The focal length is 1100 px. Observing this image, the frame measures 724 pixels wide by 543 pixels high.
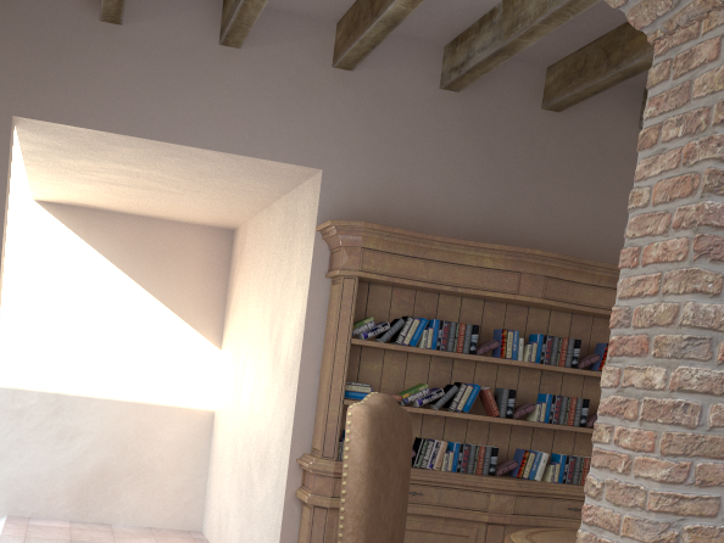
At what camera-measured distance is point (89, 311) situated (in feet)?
26.4

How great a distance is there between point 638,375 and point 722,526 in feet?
1.45

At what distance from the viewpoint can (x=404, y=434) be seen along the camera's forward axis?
14.6 ft

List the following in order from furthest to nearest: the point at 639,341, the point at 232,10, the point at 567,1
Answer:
the point at 232,10
the point at 567,1
the point at 639,341

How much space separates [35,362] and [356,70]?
11.9 ft

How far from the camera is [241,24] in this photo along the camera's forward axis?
510cm

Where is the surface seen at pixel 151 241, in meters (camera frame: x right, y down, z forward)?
(-1.51, -0.20, 8.20)

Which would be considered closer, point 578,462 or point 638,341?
point 638,341

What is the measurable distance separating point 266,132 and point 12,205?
3.19 meters

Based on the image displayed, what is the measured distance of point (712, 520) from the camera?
2723 millimetres

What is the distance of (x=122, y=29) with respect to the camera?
17.5 ft

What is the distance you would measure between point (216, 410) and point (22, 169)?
6.96ft

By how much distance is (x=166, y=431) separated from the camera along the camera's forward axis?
26.7ft

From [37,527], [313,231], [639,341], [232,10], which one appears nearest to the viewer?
[639,341]

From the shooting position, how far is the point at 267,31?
550 centimetres

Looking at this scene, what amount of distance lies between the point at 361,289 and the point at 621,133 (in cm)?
158

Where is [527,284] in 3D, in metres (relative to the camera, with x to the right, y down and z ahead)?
(0.78, 0.07, 5.40)

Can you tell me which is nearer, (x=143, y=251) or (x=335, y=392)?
(x=335, y=392)

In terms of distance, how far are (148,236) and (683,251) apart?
19.3 ft

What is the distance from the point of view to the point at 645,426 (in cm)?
281

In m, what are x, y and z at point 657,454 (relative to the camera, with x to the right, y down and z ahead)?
(0.74, 0.45, 2.73)

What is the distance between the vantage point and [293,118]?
5506 mm

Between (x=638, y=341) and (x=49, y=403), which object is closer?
(x=638, y=341)
